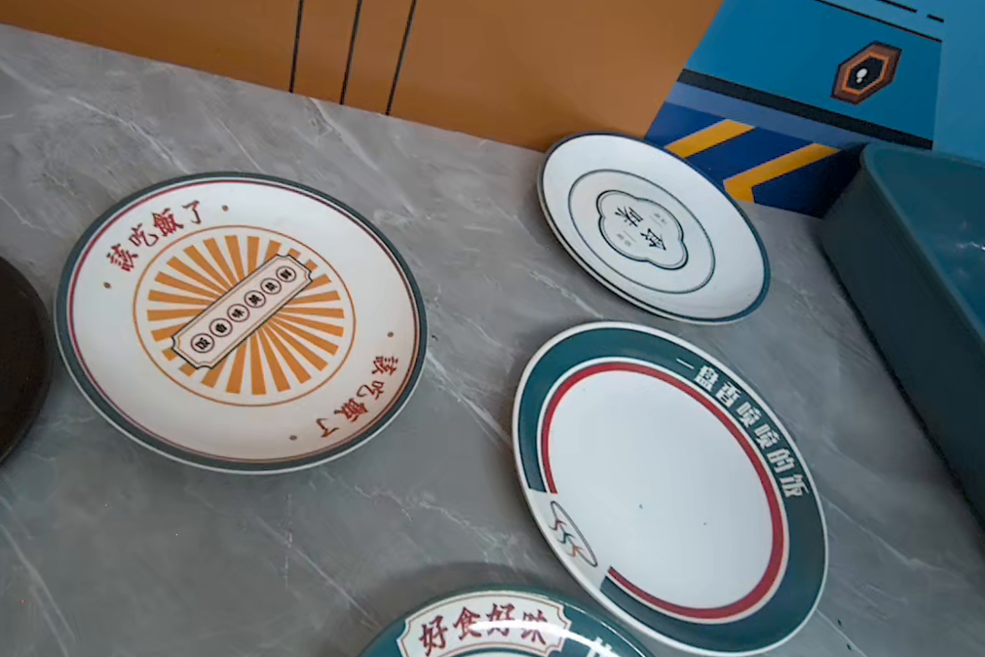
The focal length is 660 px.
**Question:** Tell me how wide the cream plate at <244, 332> is. [inches] No need to be exact.
**Answer:** 7 in

**Question:** Range to the cream plate at <244, 332>, in inches? No need to be exact.
**Answer:** 13 in

**Question:** Tell me how far into the scene the green-rimmed plate at <665, 479> sits, measured from the camera. [inches] No need to be exact.
**Answer:** 15 in

